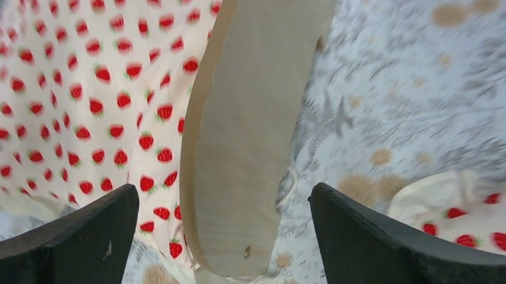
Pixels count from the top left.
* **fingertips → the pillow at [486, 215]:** 287 millimetres
